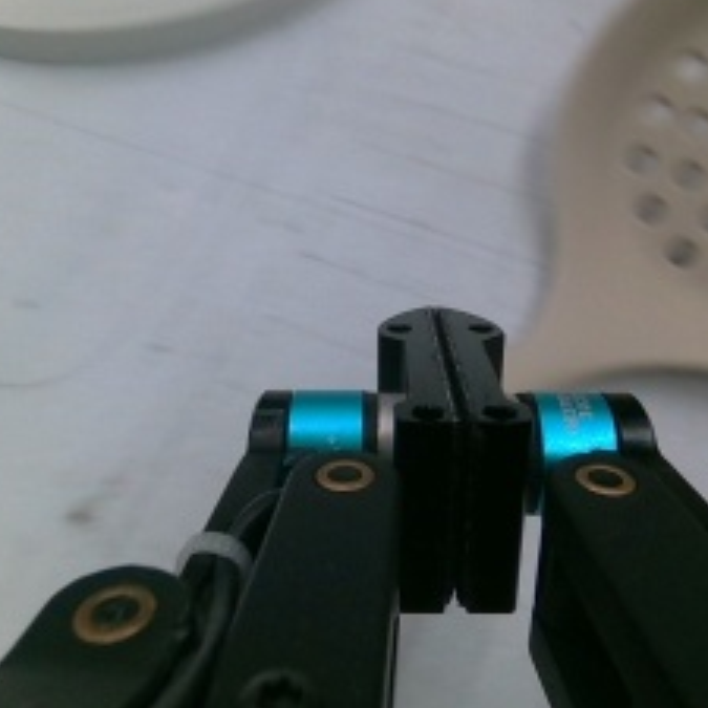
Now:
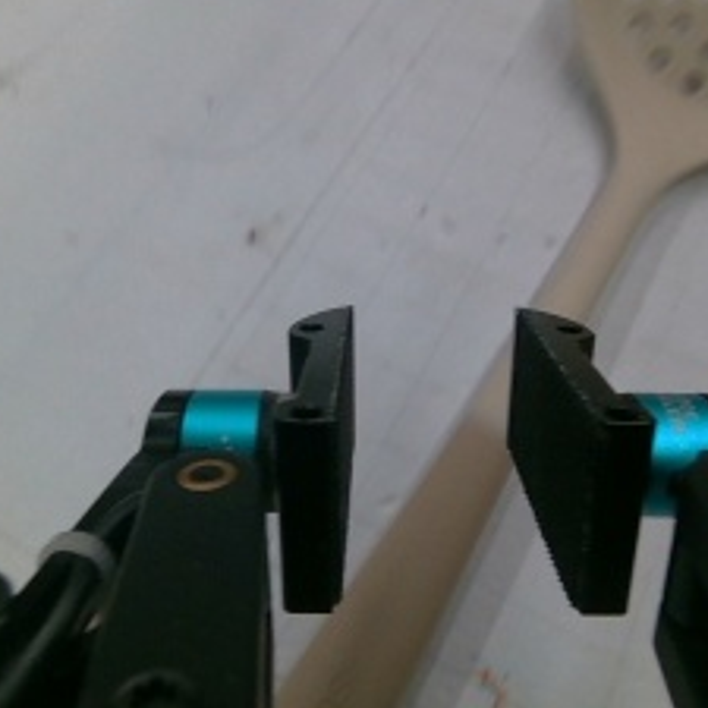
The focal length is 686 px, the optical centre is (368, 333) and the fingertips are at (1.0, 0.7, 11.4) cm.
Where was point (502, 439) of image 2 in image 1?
out of view
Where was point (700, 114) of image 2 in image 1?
[676, 292]
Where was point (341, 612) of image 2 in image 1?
out of view
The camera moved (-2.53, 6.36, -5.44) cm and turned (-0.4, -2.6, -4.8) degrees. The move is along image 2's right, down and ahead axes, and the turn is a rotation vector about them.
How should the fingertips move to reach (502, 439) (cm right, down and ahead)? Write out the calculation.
Same point in image 1: out of view, so can't triangulate
Depth ≈ 17.8 cm
Right of the camera = (x - centre x) * depth / focal length = (502 - 368) * 17.8 / 686 = 3.5 cm
Down from the camera = (y - centre y) * depth / focal length = (439 - 333) * 17.8 / 686 = 2.8 cm
Offset = (right, down, depth) - fingertips = (3.5, 2.8, 17.8) - (1.0, 0.7, 11.4) = (2.5, 2.1, 6.4) cm
If I closed now, would that point be between the fingertips? no
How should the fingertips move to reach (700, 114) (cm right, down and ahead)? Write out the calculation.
Same point in image 1: (676, 292)
Lens distortion: small
Without the rotation = (676, 292) rotated by (0.4, 2.6, 4.8) degrees = (717, 314)
Parallax in y = 314 - 114 = 200 px
Pixels from centre = 314 - 333 = -19 px
Depth = (focal length * move down - pixels from centre * move ahead) / parallax = (686 * 6.36 - (-19) * (-5.44)) / 200 = (4362.96 - 103.36) / 200 = 4259.6 / 200 = 21.3 cm
Right of the camera = (x - centre x) * depth / focal length = (700 - 368) * 21.3 / 686 = 10.3 cm
Down from the camera = (y - centre y) * depth / focal length = (114 - 333) * 21.3 / 686 = -6.8 cm
Offset = (right, down, depth) - fingertips = (10.3, -6.8, 21.3) - (1.0, 0.7, 11.4) = (9.3, -7.5, 9.9) cm
If I closed now, would that point be between the fingertips? no
